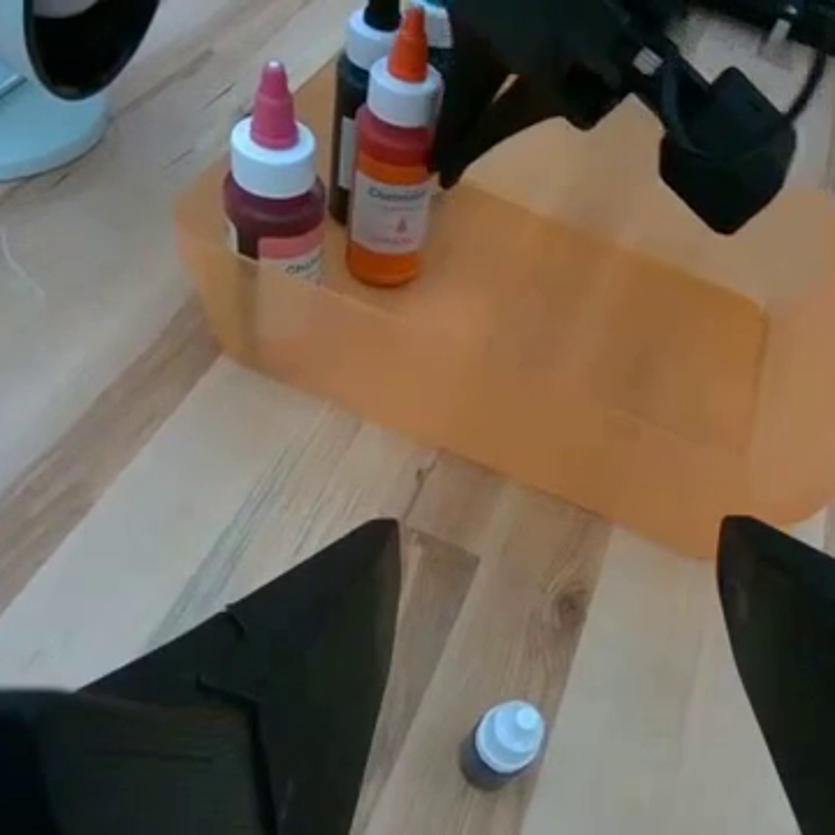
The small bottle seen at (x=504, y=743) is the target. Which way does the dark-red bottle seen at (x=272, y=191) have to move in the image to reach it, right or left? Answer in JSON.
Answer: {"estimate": "right"}
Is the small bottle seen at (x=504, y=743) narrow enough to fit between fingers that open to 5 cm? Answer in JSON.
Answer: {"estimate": true}
